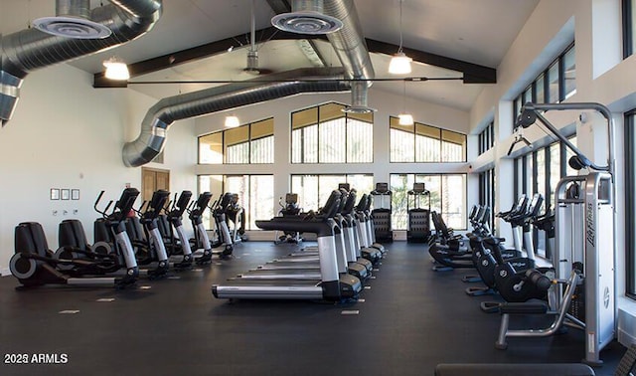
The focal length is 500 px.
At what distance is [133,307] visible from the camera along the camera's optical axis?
5.74 m

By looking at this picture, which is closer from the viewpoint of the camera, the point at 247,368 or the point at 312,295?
the point at 247,368

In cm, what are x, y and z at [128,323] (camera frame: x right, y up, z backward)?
(-188, -134, -496)

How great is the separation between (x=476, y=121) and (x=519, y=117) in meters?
8.85

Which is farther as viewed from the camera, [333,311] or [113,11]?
[113,11]

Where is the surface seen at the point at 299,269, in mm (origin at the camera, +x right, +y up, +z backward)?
(-270, -1187, -7348)

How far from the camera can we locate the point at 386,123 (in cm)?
1525

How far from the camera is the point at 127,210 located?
7.25m

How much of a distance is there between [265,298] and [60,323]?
84.5 inches

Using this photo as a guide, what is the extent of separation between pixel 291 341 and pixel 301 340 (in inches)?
3.5

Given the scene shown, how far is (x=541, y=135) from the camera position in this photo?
712 cm

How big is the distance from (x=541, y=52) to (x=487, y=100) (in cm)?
451

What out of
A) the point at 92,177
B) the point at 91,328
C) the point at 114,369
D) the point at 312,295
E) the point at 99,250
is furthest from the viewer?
the point at 92,177

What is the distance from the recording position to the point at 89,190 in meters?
10.4

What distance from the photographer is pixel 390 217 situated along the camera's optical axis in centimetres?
1462

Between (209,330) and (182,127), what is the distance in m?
11.2

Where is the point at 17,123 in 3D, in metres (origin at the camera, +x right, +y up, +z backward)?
(-5.07, 1.08, -8.45)

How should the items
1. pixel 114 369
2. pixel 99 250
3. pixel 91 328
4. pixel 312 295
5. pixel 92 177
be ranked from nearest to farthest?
pixel 114 369 < pixel 91 328 < pixel 312 295 < pixel 99 250 < pixel 92 177

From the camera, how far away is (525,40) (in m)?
7.57

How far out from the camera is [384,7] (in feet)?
27.6

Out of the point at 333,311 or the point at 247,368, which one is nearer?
the point at 247,368

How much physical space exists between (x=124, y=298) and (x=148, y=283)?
1.15 metres

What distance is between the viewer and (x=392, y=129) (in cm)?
1531
